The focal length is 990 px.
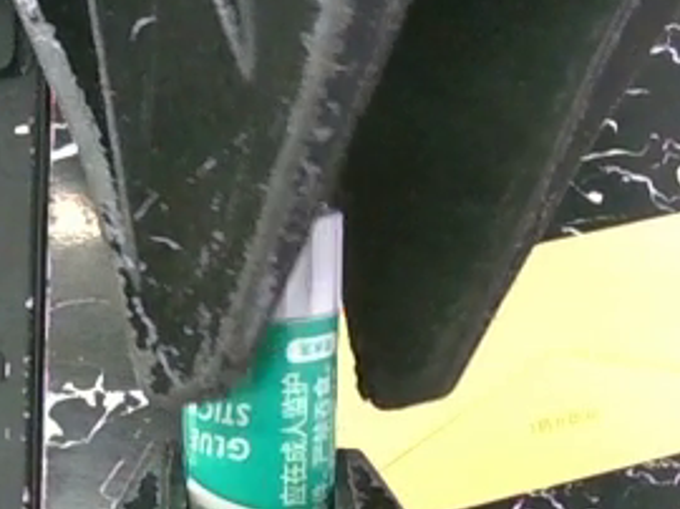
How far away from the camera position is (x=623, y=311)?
47.2 cm

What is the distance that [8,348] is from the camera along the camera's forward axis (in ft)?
1.40

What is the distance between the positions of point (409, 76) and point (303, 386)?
4.7cm

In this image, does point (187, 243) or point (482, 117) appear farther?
point (482, 117)

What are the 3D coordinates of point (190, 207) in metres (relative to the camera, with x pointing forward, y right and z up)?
(0.102, -0.016, 0.005)

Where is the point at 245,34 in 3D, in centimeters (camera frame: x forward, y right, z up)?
(9.7, -0.9, 2.1)

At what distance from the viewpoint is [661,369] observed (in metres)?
0.47

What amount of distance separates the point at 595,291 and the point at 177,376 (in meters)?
0.39

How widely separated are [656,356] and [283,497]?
38.7 cm

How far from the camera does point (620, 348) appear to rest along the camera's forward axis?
18.42 inches

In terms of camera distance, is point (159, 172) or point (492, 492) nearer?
point (159, 172)

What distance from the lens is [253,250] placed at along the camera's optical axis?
0.10m

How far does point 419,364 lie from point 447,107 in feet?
0.11

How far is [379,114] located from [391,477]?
0.32 meters

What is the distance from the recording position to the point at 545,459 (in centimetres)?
45.1

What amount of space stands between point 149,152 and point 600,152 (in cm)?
41.3

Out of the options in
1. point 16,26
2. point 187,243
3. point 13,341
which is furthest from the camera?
point 16,26

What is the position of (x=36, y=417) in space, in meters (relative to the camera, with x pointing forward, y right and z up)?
(0.423, -0.134, -0.072)

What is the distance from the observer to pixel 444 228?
131 millimetres

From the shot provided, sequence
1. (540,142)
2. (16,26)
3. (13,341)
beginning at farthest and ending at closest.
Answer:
1. (16,26)
2. (13,341)
3. (540,142)

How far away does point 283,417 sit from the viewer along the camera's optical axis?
4.49 inches

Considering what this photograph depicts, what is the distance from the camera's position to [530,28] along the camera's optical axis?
0.415ft
